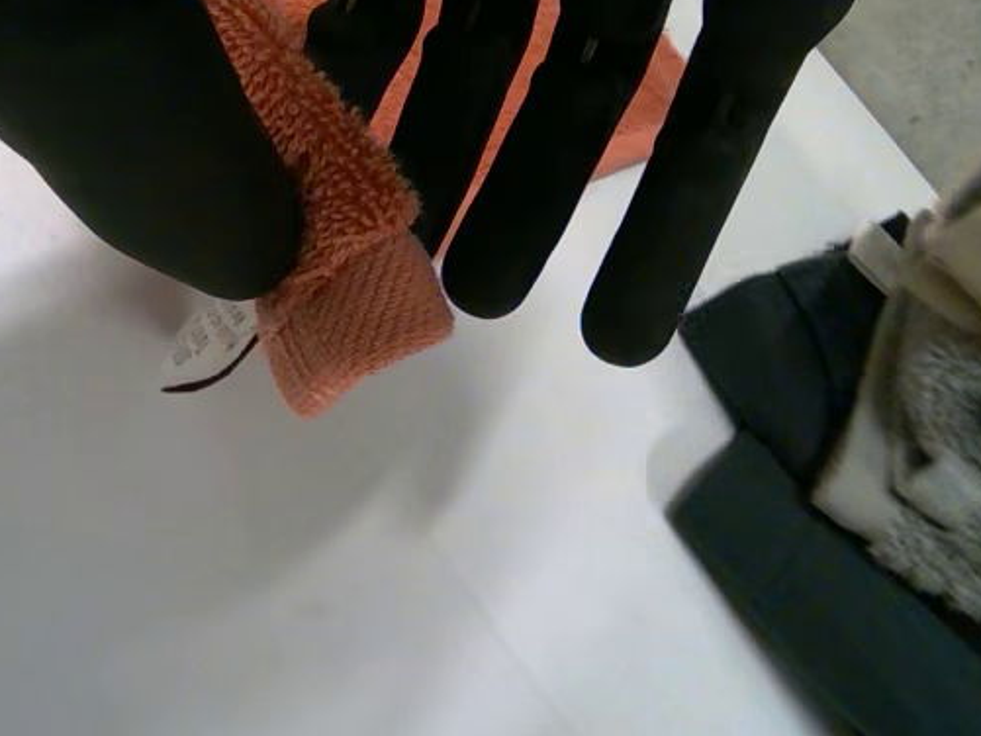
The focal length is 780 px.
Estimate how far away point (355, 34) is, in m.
0.125
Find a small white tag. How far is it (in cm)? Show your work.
Location: (214, 339)
Edges: (184, 322), (229, 368)
Size in the image = √((229 − 184)² + (368 − 322)²) = 64 px
Physical size ≈ 1.5 cm
Distance = focal length × physical size ÷ size in the image = 780 × 1.5 ÷ 64 = 18.3 cm
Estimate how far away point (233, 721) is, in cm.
14.4
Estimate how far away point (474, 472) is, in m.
0.199
